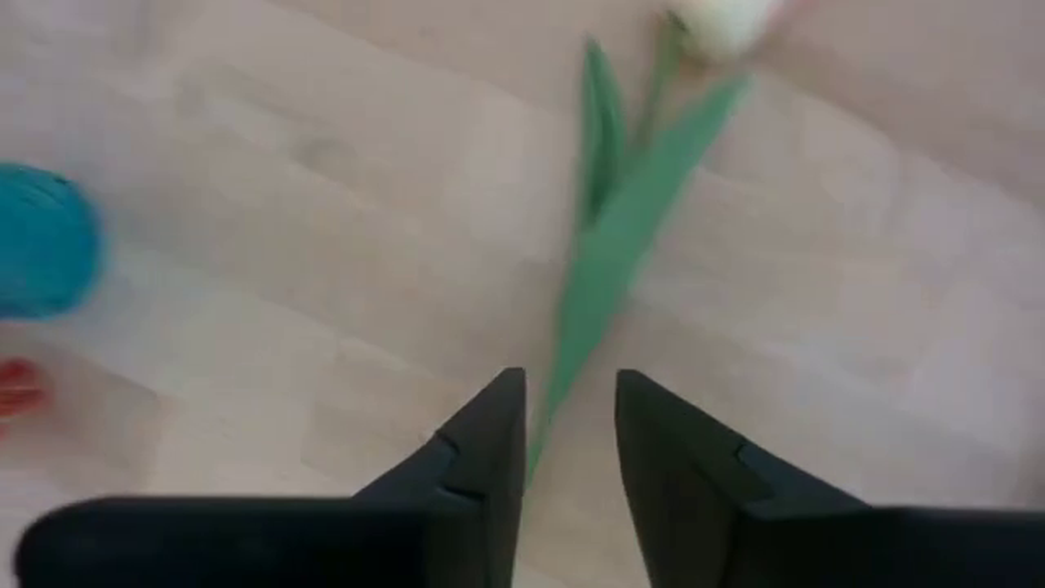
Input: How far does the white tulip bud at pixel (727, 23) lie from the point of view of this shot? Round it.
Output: 15 centimetres.
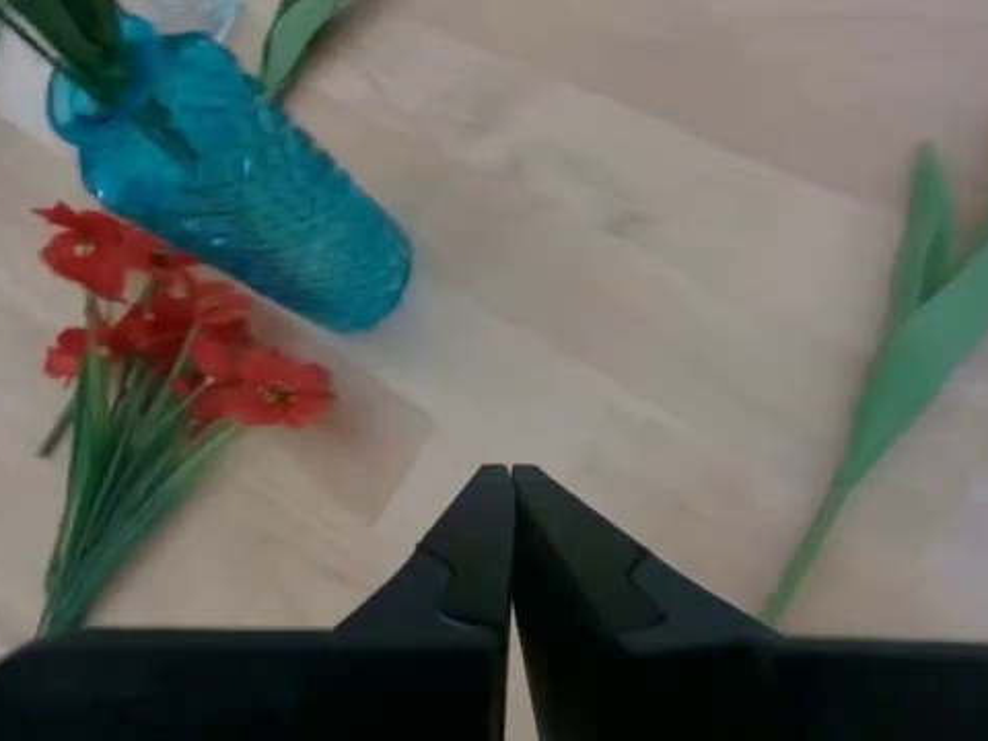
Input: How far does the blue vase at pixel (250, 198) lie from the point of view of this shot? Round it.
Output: 18 centimetres.
